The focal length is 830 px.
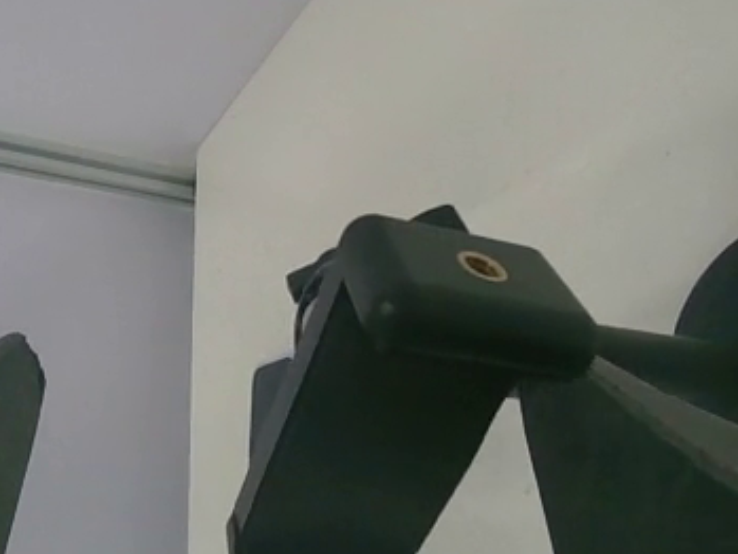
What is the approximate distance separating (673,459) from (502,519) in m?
0.29

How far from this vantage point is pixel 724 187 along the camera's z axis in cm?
30.1

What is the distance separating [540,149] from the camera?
1.267 feet

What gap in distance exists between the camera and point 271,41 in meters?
0.69

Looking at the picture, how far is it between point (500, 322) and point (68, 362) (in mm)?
725

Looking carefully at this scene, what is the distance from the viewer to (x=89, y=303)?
0.81 m

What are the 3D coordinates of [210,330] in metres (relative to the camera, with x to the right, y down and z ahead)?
(-0.141, 0.048, 0.724)

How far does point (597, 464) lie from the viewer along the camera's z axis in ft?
0.38

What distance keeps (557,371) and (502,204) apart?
28.2 cm

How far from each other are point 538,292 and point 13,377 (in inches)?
3.33

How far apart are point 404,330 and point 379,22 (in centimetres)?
45.2

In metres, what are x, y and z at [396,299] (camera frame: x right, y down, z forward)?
(0.004, 0.003, 0.118)

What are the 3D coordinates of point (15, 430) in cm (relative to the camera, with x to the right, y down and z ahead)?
(-5.8, 2.5, 13.1)

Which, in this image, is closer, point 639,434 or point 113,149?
point 639,434

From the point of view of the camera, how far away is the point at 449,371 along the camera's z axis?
0.13 metres

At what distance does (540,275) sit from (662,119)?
0.22 m

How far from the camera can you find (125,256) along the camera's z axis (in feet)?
2.77

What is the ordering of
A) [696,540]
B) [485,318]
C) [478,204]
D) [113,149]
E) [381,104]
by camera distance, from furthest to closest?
[113,149] → [381,104] → [478,204] → [485,318] → [696,540]

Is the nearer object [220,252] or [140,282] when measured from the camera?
[220,252]

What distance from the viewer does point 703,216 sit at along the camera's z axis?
30.7cm

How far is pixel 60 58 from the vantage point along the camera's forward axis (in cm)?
68.6

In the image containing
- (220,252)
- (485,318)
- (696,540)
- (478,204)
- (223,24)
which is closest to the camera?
(696,540)

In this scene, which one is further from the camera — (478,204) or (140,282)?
(140,282)
